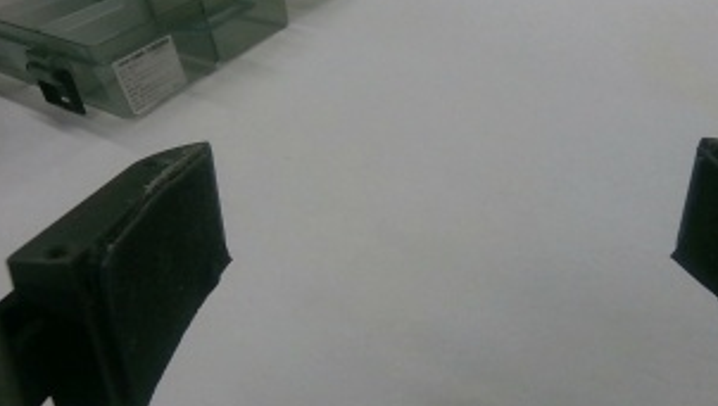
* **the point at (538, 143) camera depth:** 0.22 metres
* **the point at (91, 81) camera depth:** 0.26 metres
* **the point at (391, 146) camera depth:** 0.23 metres
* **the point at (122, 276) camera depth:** 0.07 metres
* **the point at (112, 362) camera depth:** 0.07 metres
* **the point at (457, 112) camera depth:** 0.24 metres
